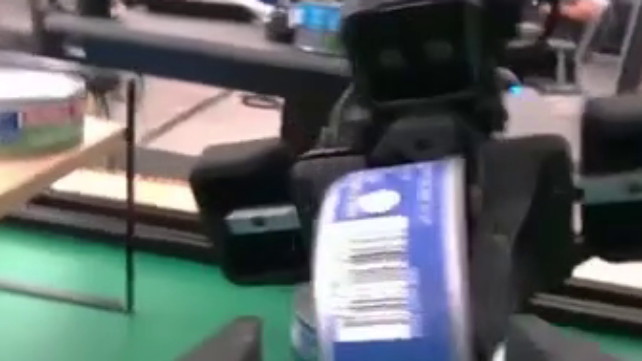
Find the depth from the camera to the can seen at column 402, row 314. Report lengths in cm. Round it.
roughly 13cm
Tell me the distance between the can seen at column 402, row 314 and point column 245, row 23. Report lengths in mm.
roughly 981mm
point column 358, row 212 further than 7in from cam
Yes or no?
no
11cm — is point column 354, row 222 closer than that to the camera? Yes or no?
no
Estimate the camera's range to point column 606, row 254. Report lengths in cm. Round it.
roughly 23cm
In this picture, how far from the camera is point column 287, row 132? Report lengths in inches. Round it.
roughly 34in
